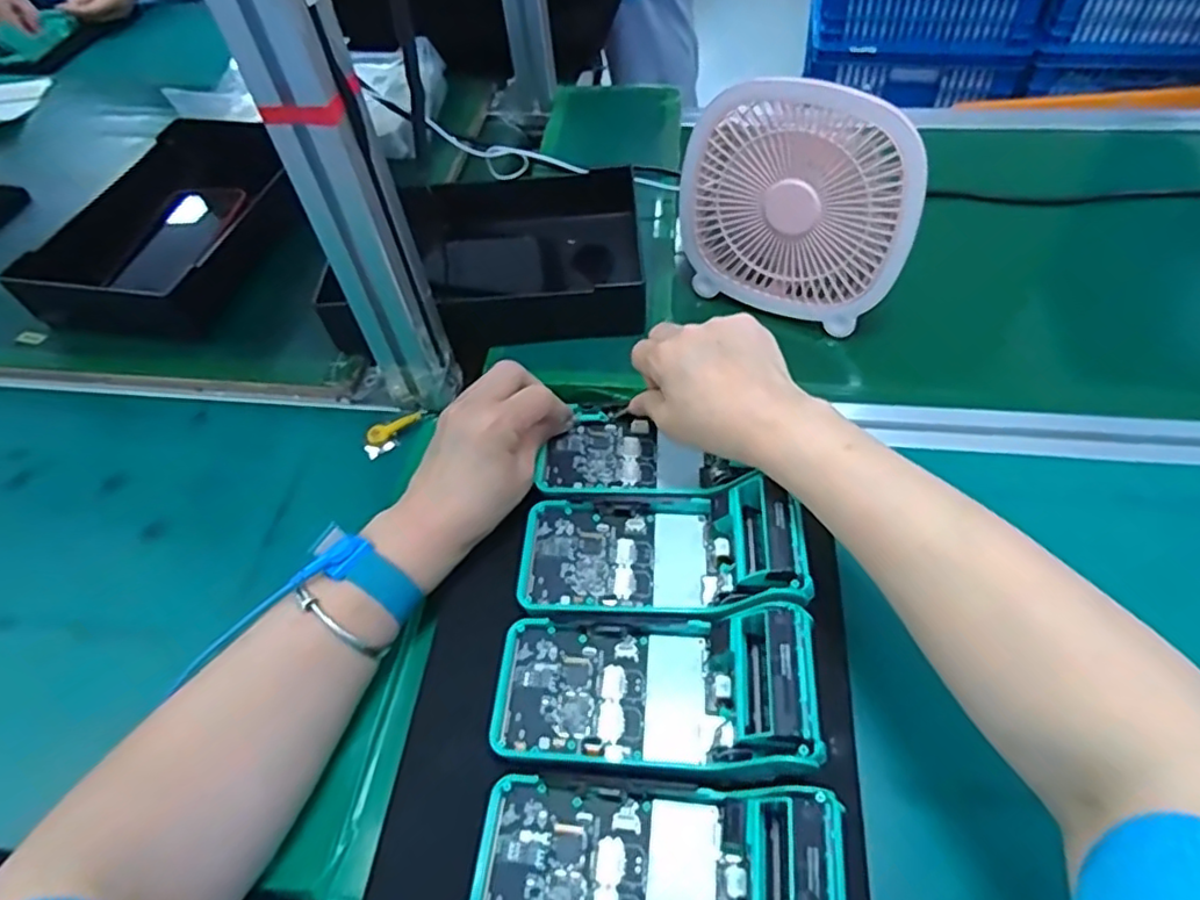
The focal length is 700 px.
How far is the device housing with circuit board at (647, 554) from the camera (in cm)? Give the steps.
Endpoints: (519, 570), (804, 535)
Real size ~ 17.7 cm
Size in pixels = sqrt((804 - 519)**2 + (570 - 535)**2) = 287 px
Depth = focal length * real size / size in pixels = 700 * 17.7 / 287 = 43.2 cm
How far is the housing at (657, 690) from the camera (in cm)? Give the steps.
Endpoints: (492, 709), (815, 686)
Real size ~ 18.0 cm
Size in pixels = sqrt((815 - 492)**2 + (709 - 686)**2) = 324 px
Depth = focal length * real size / size in pixels = 700 * 18.0 / 324 = 38.9 cm
